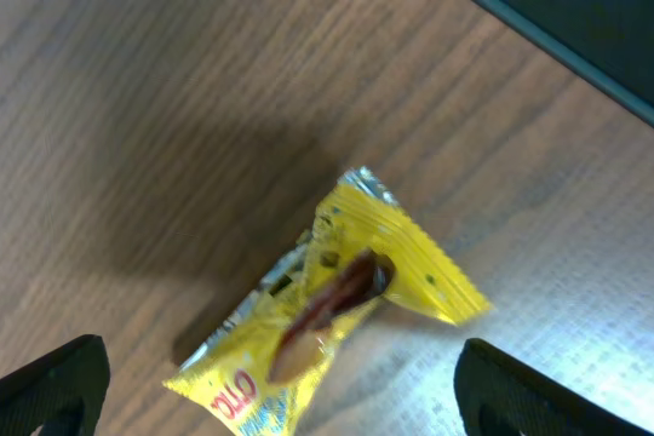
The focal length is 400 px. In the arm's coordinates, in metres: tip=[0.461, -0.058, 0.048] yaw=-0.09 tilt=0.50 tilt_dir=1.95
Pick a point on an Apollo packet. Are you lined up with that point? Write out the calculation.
Apollo packet: pixel (363, 228)
Going straight down, the gripper lands at: (287, 339)
Gap right in the image ≈ 0.020 m
Gap up in the image ≈ 0.031 m
Image right, in the arm's axes = (cos(yaw), sin(yaw)) = (cos(-0.09), sin(-0.09)) = (0.996, -0.090)
Image up, in the arm's axes = (-sin(yaw), cos(yaw)) = (0.090, 0.996)
Move = gap right × image right + gap up × image up = 0.020 × (0.996, -0.090) + 0.031 × (0.090, 0.996) = (0.023, 0.029) m
Goal = tip + move = (0.461, -0.058) + (0.023, 0.029) = (0.484, -0.029) m
Distance to move = √(0.023² + 0.029²) = 0.037 m
Lined up (within 0.02 m)? 0.037 ≥ 0.02, so no
